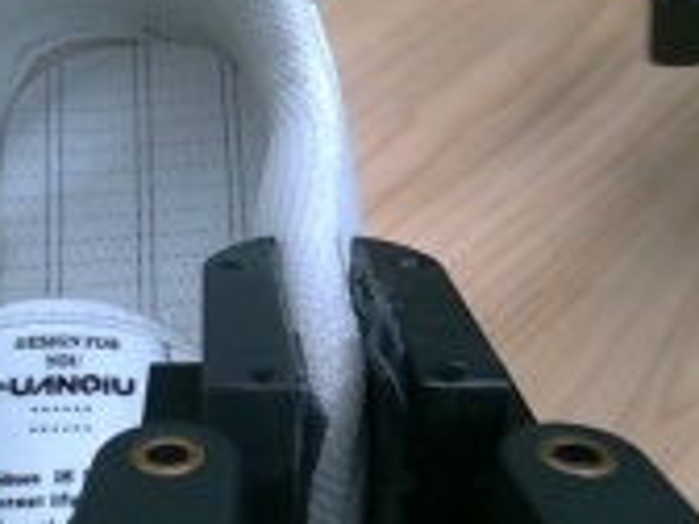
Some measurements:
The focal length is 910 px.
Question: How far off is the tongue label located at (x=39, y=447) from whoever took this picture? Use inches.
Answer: 3.8 inches.

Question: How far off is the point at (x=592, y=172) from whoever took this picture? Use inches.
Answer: 13.6 inches.

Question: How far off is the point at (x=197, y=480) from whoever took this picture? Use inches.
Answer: 2.7 inches.

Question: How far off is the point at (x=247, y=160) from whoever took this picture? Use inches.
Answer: 6.5 inches.

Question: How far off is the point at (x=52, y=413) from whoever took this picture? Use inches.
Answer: 4.0 inches.

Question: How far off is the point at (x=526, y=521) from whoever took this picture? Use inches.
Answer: 2.7 inches.

